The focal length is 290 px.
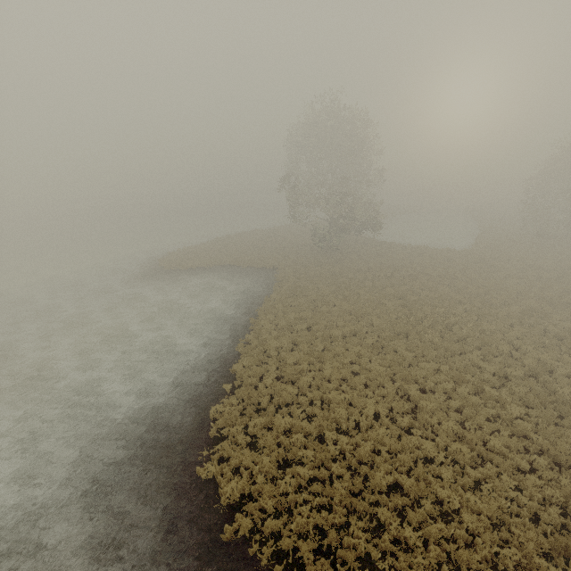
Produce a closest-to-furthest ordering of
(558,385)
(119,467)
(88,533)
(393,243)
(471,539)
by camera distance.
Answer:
(471,539) < (88,533) < (119,467) < (558,385) < (393,243)

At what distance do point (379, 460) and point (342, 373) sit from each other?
5.36m

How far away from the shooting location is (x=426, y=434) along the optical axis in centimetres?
1181

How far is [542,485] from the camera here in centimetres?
966

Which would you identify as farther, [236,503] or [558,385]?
[558,385]

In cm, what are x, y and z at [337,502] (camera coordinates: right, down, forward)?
(173, 718, 944)

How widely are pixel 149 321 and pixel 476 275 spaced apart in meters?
29.9

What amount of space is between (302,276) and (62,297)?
2400cm

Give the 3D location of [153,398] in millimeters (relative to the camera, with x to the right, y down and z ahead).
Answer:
(-6828, 5856, 14812)

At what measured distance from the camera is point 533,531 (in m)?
8.02

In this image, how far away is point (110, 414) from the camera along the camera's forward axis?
13969 millimetres

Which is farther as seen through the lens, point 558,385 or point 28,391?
point 28,391

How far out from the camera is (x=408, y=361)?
16.4 m

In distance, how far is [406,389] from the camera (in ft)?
46.4

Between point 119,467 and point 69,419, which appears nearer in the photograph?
point 119,467

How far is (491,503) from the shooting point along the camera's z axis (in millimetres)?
8977

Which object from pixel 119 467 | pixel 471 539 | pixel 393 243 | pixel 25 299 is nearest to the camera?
pixel 471 539

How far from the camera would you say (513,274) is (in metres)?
27.9
